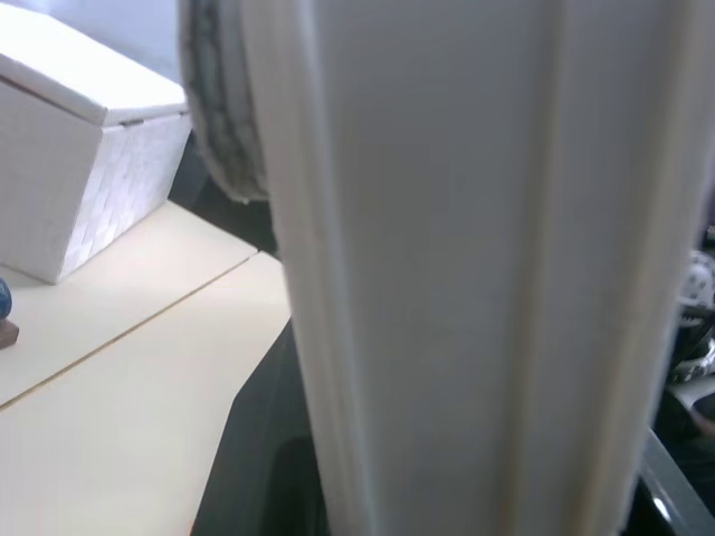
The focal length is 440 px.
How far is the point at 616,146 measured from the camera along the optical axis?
1.83 inches

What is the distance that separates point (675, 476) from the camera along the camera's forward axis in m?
0.065

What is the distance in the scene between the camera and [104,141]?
28.8 cm

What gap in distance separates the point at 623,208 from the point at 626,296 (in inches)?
0.44

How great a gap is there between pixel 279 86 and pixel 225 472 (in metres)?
0.048

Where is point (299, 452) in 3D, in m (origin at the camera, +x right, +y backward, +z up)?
(-0.008, -0.058, -0.024)

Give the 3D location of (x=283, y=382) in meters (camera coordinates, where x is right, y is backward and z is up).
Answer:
(-0.011, -0.065, -0.017)

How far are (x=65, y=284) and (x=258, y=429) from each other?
0.353m

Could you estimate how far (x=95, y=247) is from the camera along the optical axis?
15.14 inches

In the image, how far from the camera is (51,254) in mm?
325

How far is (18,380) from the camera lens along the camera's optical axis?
254 mm

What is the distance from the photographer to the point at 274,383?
6.5 cm

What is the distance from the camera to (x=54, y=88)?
0.867 feet

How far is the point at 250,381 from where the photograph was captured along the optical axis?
67 millimetres

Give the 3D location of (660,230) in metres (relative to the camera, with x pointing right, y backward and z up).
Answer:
(0.034, -0.049, 0.004)
